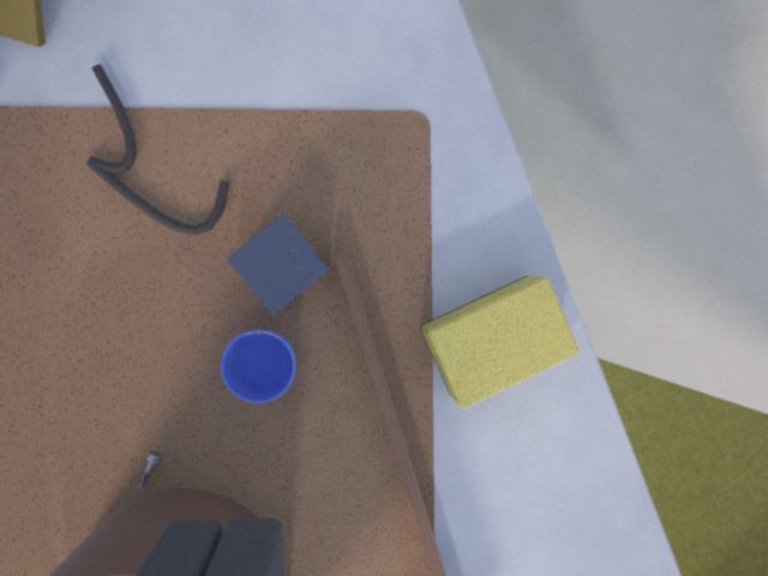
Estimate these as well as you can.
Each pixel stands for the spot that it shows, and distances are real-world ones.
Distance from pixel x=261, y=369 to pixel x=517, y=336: 17.5 cm
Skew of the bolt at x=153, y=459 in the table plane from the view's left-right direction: 65 deg
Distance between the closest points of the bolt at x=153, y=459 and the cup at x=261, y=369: 7.4 cm
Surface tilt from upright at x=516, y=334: 90 deg
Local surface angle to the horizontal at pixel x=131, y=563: 90 deg
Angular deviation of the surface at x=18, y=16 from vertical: 51 deg
